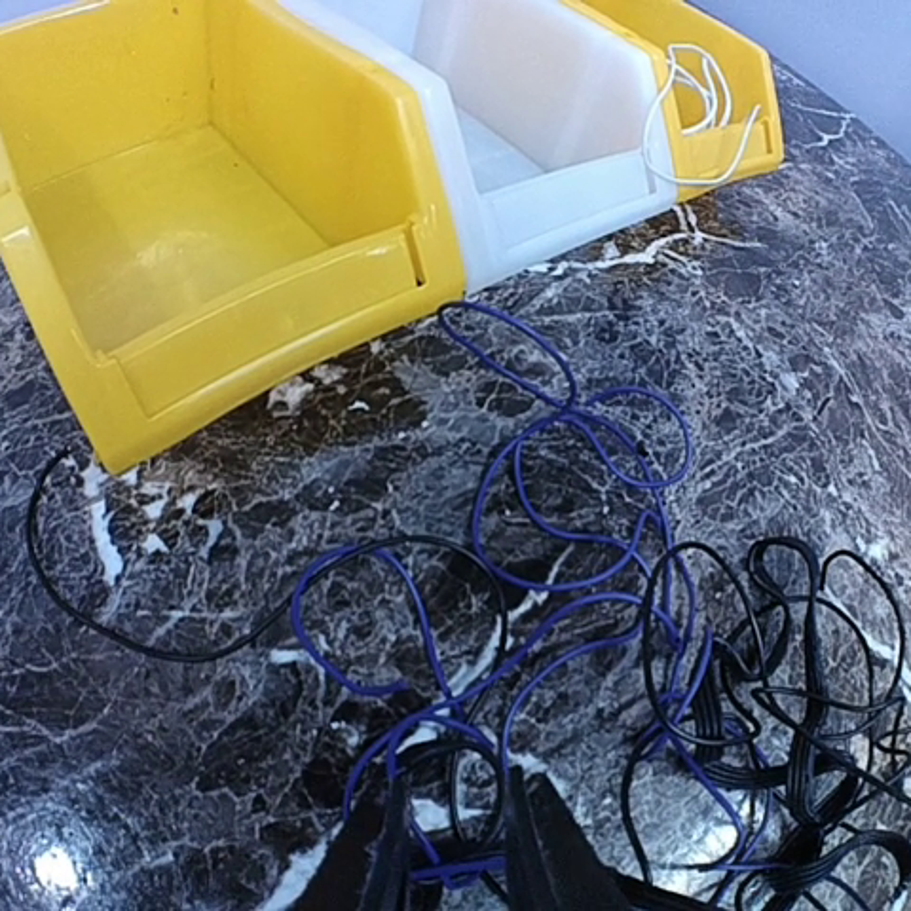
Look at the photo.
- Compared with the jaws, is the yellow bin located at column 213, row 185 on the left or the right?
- left
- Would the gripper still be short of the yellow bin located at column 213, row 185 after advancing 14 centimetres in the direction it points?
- yes
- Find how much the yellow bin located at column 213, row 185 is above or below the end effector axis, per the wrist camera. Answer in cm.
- up: 9.2 centimetres
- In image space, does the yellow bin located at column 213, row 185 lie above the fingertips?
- yes
